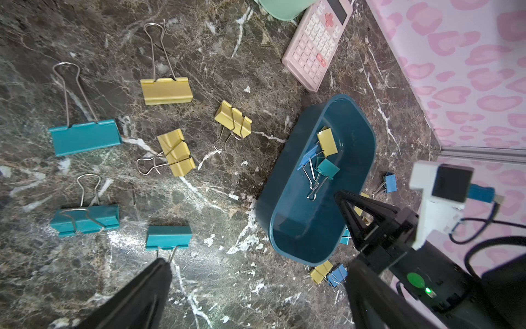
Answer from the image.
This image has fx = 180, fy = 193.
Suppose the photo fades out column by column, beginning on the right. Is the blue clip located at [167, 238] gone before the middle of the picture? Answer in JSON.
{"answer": "no"}

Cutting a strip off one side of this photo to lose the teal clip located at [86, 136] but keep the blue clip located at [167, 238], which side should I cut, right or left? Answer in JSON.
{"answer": "left"}

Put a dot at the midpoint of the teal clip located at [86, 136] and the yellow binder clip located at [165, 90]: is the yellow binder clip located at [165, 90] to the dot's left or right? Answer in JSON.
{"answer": "right"}

